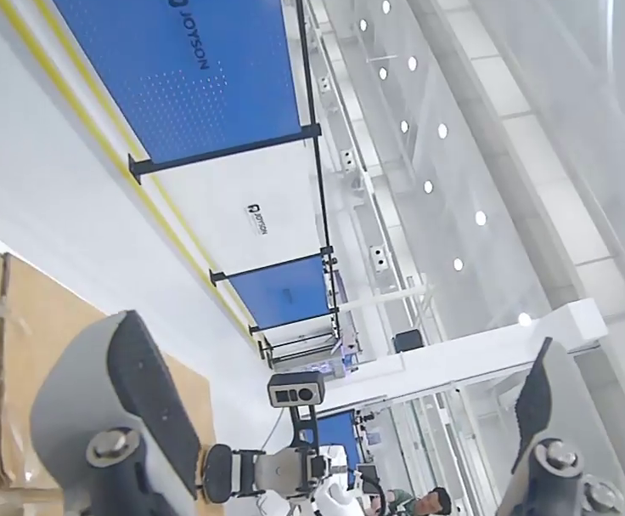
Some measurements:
When the white panel located at <256, 217> and the blue perforated wall panel located at <158, 24> are compared by distance to the camera, the closer is the blue perforated wall panel.
Checking the spot at pixel <115, 178> against the spot at pixel <11, 371>, the one with less depth is the spot at pixel <11, 371>.
The extra depth of the spot at pixel <295, 105> over the spot at pixel <9, 163> is 3ft.
Between the blue perforated wall panel located at <158, 24> and the white panel located at <256, 217>, the distance is 5ft.
The range from the camera to the spot at pixel <96, 229> is 7ft.
